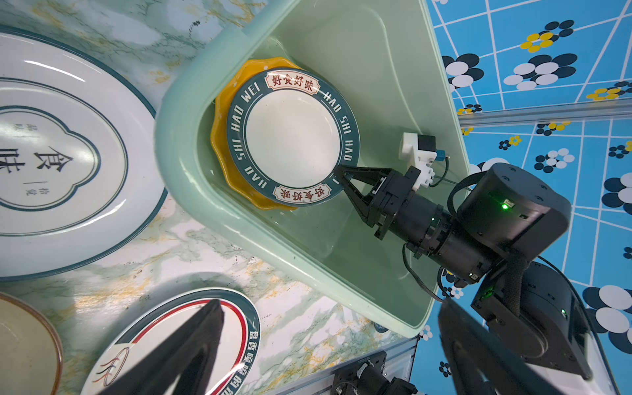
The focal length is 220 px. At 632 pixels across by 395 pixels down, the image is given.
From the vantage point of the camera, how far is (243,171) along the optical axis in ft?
0.91

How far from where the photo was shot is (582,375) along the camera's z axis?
17.3 cm

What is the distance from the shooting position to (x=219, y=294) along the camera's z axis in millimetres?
291

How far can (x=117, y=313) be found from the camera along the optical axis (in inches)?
9.17

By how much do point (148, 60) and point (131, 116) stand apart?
0.06m

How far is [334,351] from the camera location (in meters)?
0.48

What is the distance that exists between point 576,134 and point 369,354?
818 millimetres

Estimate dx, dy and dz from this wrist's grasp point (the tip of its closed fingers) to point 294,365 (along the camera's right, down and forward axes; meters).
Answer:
(-0.060, 0.262, 0.314)

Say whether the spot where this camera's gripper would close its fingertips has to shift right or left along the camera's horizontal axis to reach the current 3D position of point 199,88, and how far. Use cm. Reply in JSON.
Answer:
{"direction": "left", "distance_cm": 5.8}

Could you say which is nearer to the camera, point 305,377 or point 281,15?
point 281,15

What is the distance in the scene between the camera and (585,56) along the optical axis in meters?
0.49

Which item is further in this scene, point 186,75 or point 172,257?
point 172,257

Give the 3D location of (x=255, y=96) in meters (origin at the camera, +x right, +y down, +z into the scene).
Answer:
(-0.089, -0.105, 0.277)

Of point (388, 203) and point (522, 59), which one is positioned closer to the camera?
point (388, 203)

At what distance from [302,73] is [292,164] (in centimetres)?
11.4

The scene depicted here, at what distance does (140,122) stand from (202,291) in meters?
0.19

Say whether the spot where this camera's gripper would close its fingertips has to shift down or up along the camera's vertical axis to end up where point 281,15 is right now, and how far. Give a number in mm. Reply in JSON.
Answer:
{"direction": "up", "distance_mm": 137}

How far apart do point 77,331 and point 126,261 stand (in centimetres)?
6.8

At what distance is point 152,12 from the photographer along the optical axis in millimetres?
226

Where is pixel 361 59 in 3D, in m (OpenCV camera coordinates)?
(0.044, -0.151, 0.283)

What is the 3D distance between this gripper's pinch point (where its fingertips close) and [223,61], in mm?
117

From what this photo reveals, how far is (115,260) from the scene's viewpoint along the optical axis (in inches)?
8.98

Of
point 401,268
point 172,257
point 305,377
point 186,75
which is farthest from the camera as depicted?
point 305,377

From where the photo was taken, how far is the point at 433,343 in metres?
0.73

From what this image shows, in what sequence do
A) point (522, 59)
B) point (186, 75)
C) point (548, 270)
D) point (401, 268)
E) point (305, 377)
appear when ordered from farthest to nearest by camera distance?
point (522, 59) → point (305, 377) → point (401, 268) → point (548, 270) → point (186, 75)

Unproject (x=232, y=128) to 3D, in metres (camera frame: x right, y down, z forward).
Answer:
(-0.113, -0.064, 0.264)

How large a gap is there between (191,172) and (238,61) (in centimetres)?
5.5
